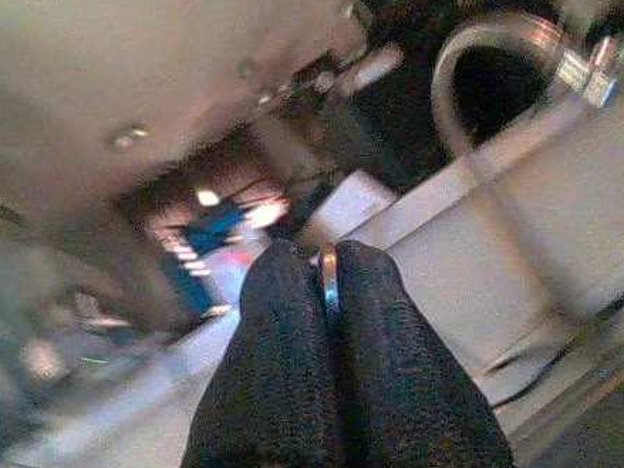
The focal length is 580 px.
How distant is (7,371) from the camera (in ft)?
1.92

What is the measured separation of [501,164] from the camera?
2.062ft

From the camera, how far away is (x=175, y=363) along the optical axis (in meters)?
0.55

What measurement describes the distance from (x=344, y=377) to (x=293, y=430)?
0.049ft

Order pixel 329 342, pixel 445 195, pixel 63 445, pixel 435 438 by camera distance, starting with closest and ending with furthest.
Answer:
pixel 435 438 < pixel 329 342 < pixel 63 445 < pixel 445 195

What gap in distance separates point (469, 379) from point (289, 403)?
0.078 ft

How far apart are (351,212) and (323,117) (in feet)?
0.94

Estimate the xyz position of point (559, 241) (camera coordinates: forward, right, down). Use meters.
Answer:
(0.658, 0.273, 0.008)

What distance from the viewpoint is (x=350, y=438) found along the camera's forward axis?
68 mm

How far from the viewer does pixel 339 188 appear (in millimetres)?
583

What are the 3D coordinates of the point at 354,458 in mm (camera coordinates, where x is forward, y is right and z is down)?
(66, 5, 26)

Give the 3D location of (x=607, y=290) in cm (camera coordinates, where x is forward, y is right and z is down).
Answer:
(65.4, 32.4, 6.3)

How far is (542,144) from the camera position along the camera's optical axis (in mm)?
646

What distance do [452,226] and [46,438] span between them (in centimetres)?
45.7

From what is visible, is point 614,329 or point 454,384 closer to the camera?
point 454,384

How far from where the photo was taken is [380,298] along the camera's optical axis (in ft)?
0.26

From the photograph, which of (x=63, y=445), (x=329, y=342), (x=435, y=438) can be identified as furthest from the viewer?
(x=63, y=445)

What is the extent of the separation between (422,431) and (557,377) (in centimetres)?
59.7

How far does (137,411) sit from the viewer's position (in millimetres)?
538

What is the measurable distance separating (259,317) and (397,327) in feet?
0.06

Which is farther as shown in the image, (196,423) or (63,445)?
(63,445)

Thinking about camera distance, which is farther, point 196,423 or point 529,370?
point 529,370

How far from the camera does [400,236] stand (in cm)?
60.5
